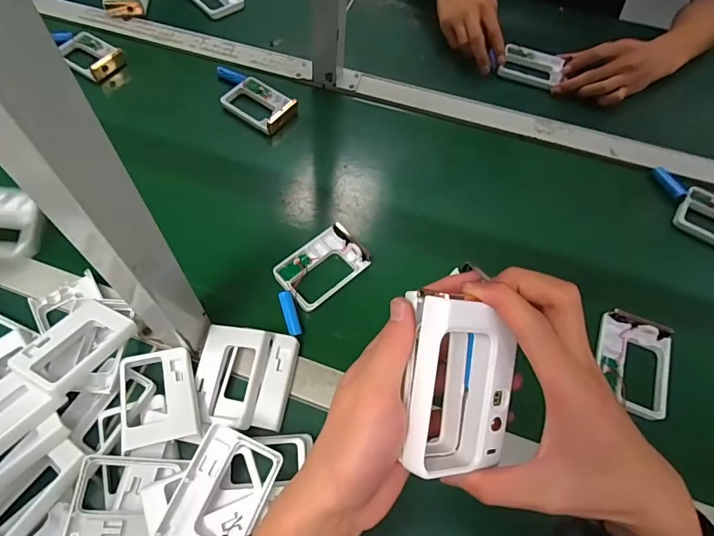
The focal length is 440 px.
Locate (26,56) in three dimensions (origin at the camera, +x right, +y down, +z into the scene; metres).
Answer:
(-0.130, -0.083, 0.161)

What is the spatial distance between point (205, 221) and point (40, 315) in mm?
199

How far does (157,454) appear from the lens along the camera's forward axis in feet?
1.208

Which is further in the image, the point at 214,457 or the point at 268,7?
the point at 268,7

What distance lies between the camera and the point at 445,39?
700mm

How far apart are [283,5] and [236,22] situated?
8.6cm

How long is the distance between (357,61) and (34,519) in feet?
2.360

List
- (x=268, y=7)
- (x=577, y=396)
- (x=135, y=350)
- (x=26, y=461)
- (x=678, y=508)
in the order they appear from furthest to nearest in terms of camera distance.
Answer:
(x=268, y=7) > (x=135, y=350) > (x=26, y=461) > (x=678, y=508) > (x=577, y=396)

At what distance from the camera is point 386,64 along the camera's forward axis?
718mm

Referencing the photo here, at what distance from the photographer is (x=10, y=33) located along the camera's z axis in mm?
152

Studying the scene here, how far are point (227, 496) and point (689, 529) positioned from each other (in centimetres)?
31.7

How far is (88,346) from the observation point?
0.416 meters

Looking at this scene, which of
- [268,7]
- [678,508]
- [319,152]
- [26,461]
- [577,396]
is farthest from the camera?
[268,7]

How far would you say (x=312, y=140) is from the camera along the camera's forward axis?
2.106 ft

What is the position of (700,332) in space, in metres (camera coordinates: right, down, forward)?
(0.401, 0.075, 0.549)

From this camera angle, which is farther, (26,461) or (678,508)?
(26,461)

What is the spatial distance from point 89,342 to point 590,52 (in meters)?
0.743

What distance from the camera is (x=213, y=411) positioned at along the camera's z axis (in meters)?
0.404

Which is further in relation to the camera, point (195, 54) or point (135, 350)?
point (195, 54)

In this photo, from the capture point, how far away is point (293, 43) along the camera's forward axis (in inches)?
27.51

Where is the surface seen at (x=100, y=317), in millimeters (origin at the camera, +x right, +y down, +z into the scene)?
(-255, 49, 411)

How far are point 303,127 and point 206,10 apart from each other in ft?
0.983

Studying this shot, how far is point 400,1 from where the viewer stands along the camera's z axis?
779mm
